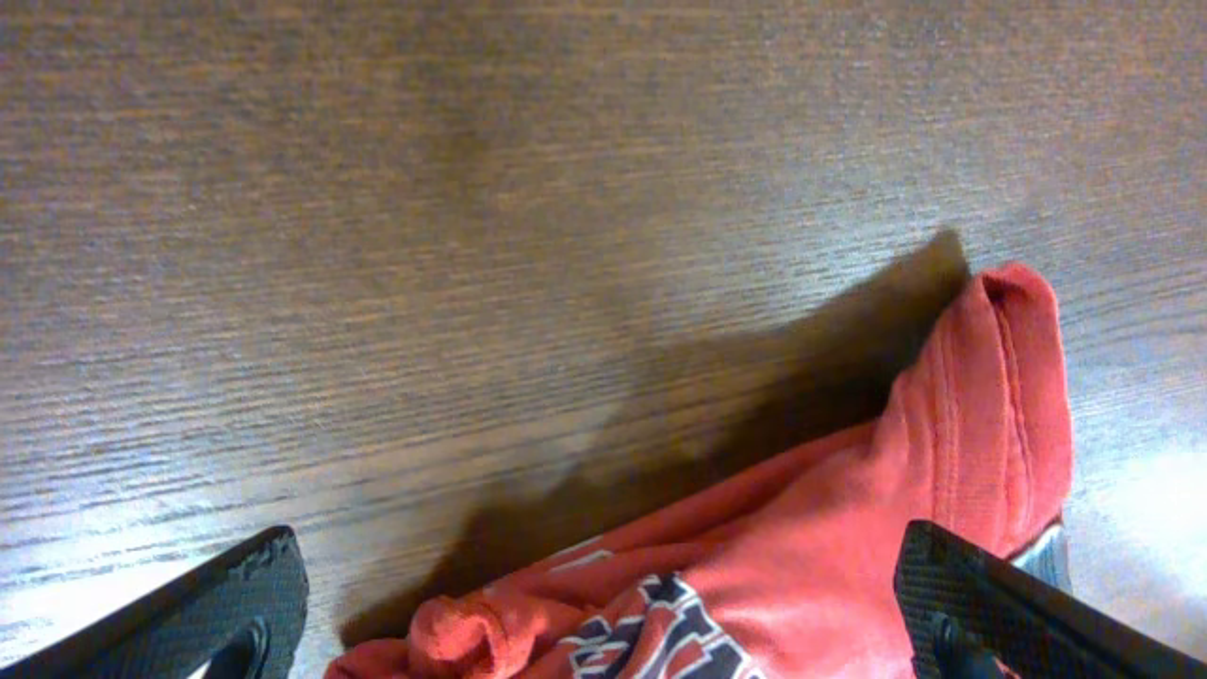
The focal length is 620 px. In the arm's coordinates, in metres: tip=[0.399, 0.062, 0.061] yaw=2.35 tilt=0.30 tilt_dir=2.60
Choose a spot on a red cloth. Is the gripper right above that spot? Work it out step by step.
Red cloth: pixel (736, 587)
Spot straight below the gripper: (522, 369)
Error right in the picture: about 0.053 m
Error up in the picture: about -0.060 m
Picture right, in the arm's axes = (cos(yaw), sin(yaw)) = (cos(2.35), sin(2.35)) = (-0.703, 0.711)
Picture up, in the arm's axes = (-sin(yaw), cos(yaw)) = (-0.711, -0.703)
Move = error right * picture right + error up * picture up = 0.053 * (-0.703, 0.711) + (-0.060) * (-0.711, -0.703) = (0.005, 0.080) m
New position = tip + move = (0.399, 0.062) + (0.005, 0.080) = (0.404, 0.142) m
Distance to move = sqrt(0.005^2 + 0.080^2) = 0.080 m
Lined up (within 0.02 m)? 0.080 >= 0.02, so no
